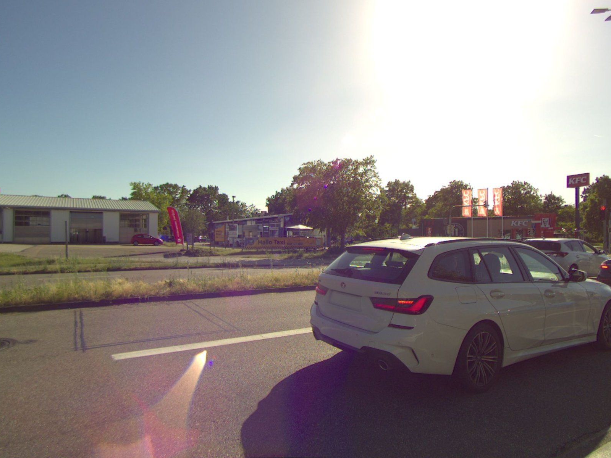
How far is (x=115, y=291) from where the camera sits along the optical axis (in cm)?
779

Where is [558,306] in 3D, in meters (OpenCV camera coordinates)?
(2.92, 0.86, 4.45)

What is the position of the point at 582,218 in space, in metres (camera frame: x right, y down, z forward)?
(44.63, -1.62, 62.31)

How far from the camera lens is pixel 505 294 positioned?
396cm

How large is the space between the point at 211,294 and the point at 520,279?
6355 mm

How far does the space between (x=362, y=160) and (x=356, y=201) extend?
3.84 meters

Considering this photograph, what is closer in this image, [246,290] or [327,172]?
[246,290]

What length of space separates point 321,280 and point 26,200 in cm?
5650

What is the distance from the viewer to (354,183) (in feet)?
107

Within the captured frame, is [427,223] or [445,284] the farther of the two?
[427,223]

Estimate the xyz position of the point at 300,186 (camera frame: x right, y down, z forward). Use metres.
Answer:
(-0.44, -3.70, 34.04)

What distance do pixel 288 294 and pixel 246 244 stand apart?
2518 cm

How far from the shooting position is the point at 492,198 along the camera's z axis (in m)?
57.7

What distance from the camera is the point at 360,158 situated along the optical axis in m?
34.6

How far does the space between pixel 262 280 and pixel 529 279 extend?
6.55 meters

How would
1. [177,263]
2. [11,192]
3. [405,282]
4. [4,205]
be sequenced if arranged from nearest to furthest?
1. [405,282]
2. [177,263]
3. [4,205]
4. [11,192]

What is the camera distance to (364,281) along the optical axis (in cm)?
360

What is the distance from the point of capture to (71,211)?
48.9m

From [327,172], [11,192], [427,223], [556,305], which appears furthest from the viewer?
[427,223]

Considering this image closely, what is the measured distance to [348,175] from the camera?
3205cm

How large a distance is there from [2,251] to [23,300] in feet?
73.1

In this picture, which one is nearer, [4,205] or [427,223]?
[4,205]

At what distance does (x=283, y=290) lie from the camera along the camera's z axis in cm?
944
